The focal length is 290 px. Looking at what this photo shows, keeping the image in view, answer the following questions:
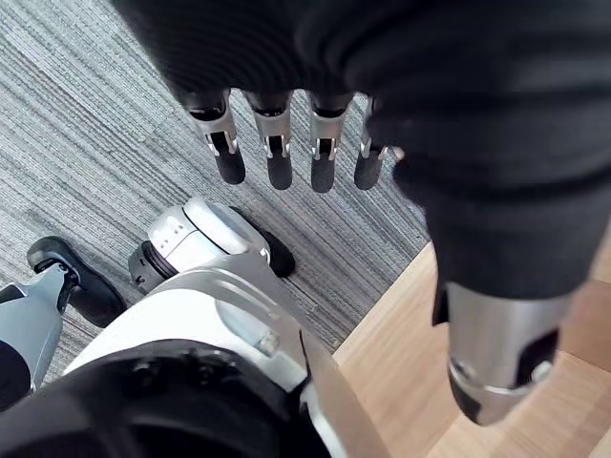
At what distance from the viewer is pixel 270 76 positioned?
64 millimetres

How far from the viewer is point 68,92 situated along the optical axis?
1.530 feet

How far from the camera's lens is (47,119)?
46.3 centimetres

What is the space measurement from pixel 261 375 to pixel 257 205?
0.521m

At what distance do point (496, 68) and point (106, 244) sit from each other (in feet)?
2.029

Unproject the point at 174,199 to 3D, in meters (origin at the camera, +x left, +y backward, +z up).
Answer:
(0.260, -0.537, 0.070)

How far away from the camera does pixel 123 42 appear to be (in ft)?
1.572

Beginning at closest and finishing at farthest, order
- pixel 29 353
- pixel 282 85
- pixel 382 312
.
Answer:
pixel 282 85
pixel 29 353
pixel 382 312

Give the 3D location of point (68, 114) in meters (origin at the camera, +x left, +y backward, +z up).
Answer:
(0.402, -0.471, 0.200)

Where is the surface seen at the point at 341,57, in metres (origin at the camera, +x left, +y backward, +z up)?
(-0.004, -0.046, 0.029)

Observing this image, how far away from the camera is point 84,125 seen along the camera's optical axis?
0.479 m

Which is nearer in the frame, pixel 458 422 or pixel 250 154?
pixel 250 154

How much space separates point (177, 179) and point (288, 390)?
1.742 ft

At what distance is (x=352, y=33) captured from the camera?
42 mm

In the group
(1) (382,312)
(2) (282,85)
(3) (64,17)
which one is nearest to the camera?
(2) (282,85)

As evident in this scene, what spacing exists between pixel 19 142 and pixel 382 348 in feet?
2.499

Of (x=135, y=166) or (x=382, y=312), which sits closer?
(x=135, y=166)

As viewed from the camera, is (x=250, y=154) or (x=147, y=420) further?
(x=250, y=154)

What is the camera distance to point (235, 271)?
0.154 metres

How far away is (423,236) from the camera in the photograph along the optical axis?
2.345ft

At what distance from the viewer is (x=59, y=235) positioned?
0.490 meters

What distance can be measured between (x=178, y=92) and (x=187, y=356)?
0.075 m

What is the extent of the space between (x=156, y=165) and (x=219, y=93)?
1.693 ft
